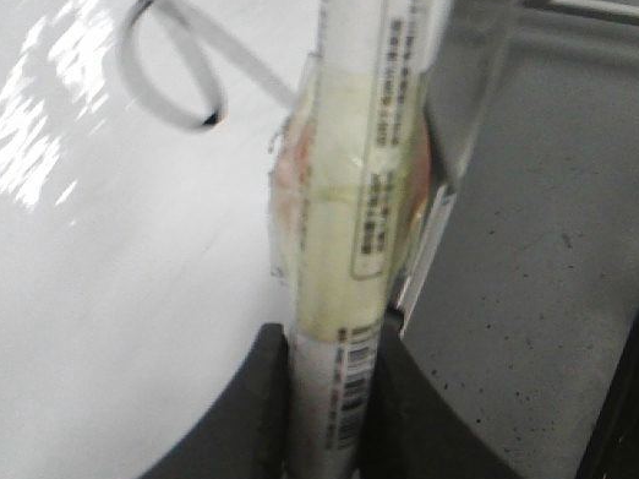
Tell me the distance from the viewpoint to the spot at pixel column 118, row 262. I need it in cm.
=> Roughly 21.4cm.
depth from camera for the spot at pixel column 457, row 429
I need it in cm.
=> Roughly 8.1cm.
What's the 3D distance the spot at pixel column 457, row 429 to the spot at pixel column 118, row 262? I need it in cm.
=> Roughly 16.0cm.
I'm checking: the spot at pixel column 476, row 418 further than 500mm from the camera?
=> Yes.
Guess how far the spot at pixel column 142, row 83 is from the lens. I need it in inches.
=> Roughly 8.2in.
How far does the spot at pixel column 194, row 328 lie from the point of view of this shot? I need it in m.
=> Roughly 0.232m.
